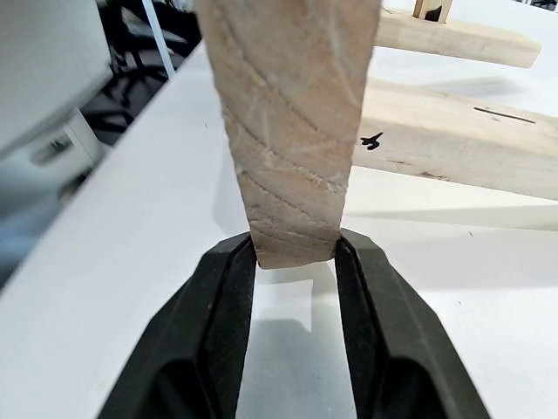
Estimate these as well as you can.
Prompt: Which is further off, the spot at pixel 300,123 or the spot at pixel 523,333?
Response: The spot at pixel 523,333

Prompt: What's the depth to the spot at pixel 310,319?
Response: ~107 mm

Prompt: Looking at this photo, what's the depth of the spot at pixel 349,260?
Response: ~73 mm

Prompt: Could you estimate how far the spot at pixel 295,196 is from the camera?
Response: ~76 mm

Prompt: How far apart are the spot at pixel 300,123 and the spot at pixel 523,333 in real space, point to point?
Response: ~121 mm

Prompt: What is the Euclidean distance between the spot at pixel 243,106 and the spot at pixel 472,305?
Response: ~118 mm

